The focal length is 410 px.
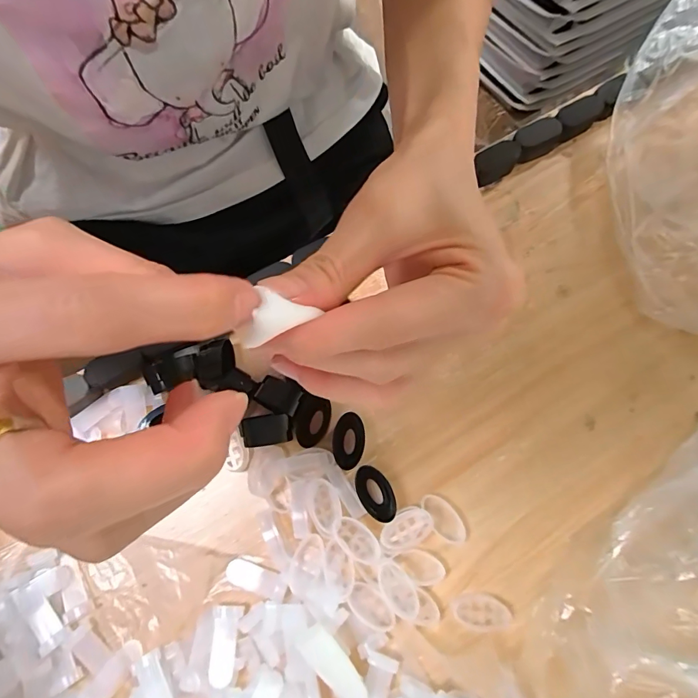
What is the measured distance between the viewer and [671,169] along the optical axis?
31.4 cm

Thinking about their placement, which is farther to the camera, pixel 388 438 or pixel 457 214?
pixel 388 438

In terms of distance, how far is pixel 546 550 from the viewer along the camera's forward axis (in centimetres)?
25.3

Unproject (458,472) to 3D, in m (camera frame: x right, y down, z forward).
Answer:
(0.071, 0.080, 0.268)

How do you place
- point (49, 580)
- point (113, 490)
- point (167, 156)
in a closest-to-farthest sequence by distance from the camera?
point (113, 490) < point (49, 580) < point (167, 156)

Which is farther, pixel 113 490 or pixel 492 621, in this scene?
pixel 492 621

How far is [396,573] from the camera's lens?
0.24 m

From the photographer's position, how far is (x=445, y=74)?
203 millimetres

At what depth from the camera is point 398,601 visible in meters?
0.24

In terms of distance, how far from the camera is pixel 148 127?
23.7 cm

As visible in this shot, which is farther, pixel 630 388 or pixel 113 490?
pixel 630 388

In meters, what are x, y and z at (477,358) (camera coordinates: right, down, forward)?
(0.088, 0.007, 0.281)

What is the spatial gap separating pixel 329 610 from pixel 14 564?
18.9cm

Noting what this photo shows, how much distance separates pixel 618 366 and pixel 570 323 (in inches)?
1.66

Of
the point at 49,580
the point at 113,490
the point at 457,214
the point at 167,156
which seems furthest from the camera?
the point at 167,156

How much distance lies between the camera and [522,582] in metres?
0.25

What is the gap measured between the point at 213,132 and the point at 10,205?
188 millimetres

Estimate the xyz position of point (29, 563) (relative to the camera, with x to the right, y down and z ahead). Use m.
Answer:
(-0.194, 0.130, 0.251)

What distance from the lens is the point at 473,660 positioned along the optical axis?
0.24 m

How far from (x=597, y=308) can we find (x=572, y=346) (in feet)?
0.11

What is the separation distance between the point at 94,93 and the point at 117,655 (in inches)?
12.23

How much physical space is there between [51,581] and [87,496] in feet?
0.79

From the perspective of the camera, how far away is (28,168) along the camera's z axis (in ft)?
1.04
